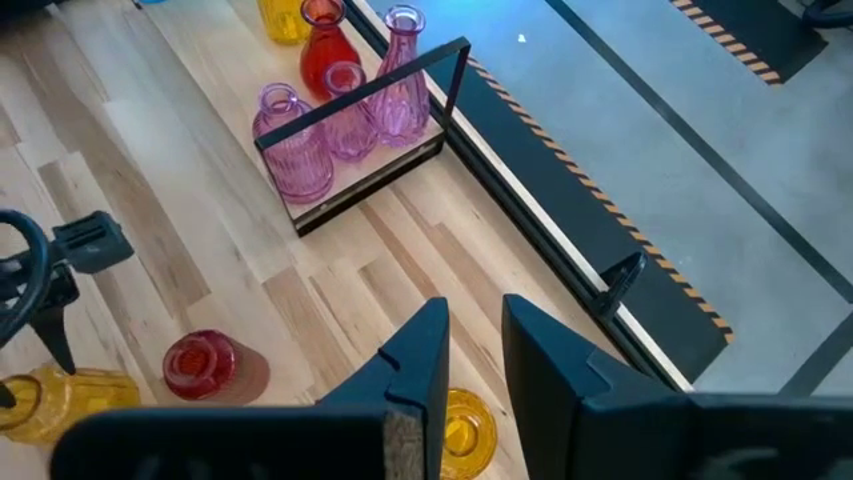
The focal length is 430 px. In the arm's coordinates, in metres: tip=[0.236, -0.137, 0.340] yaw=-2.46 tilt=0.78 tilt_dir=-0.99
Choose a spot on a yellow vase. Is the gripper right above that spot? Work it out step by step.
Yellow vase: pixel (60, 398)
Going straight down, the gripper lands at: (410, 402)
Offset right in the image: about -0.260 m
Offset up in the image: about -0.008 m
Image right, in the arm's axes = (cos(yaw), sin(yaw)) = (cos(-2.46), sin(-2.46)) = (-0.777, -0.630)
Image up, in the arm's axes = (-sin(yaw), cos(yaw)) = (0.630, -0.777)
Move = offset right * image right + offset up * image up = -0.260 * (-0.777, -0.630) + (-0.008) * (0.630, -0.777) = (0.197, 0.170) m
Target = tip + move = (0.236, -0.137) + (0.197, 0.170) = (0.433, 0.033) m
Length of the move = sqrt(0.197^2 + 0.170^2) = 0.260 m
Lined up (within 0.02 m)? 0.260 >= 0.02, so no
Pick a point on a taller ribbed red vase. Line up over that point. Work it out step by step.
Taller ribbed red vase: pixel (327, 48)
Going straight down, the gripper lands at: (410, 402)
Offset right in the image: about -0.103 m
Offset up in the image: about 0.329 m
Image right, in the arm's axes = (cos(yaw), sin(yaw)) = (cos(-2.46), sin(-2.46)) = (-0.777, -0.630)
Image up, in the arm's axes = (-sin(yaw), cos(yaw)) = (0.630, -0.777)
Move = offset right * image right + offset up * image up = -0.103 * (-0.777, -0.630) + 0.329 * (0.630, -0.777) = (0.287, -0.191) m
Target = tip + move = (0.236, -0.137) + (0.287, -0.191) = (0.523, -0.328) m
Length of the move = sqrt(0.287^2 + (-0.191)^2) = 0.345 m
Lined up before the move (within 0.02 m)? 0.345 >= 0.02, so no
